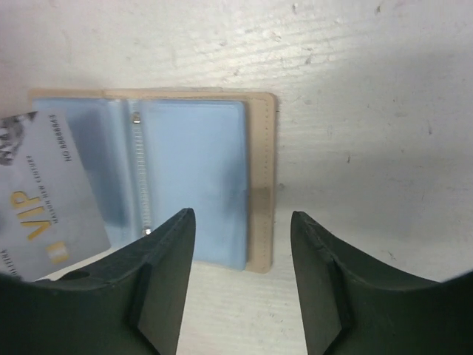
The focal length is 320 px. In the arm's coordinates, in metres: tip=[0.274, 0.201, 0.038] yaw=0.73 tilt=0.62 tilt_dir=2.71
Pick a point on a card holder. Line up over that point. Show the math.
Card holder: at (162, 147)
Spot straight below the gripper: (259, 191)
Error right in the image ≈ -0.059 m
Error up in the image ≈ 0.022 m
Image right, in the arm's axes = (cos(yaw), sin(yaw)) = (cos(0.73), sin(0.73)) = (0.745, 0.667)
Image up, in the arm's axes = (-sin(yaw), cos(yaw)) = (-0.667, 0.745)
Move = error right × image right + error up × image up = -0.059 × (0.745, 0.667) + 0.022 × (-0.667, 0.745) = (-0.059, -0.023) m
New position = tip + move = (0.274, 0.201) + (-0.059, -0.023) = (0.215, 0.178) m
Distance to move = √((-0.059)² + (-0.023)²) = 0.063 m
Lined up already (within 0.02 m)? 0.063 ≥ 0.02, so no
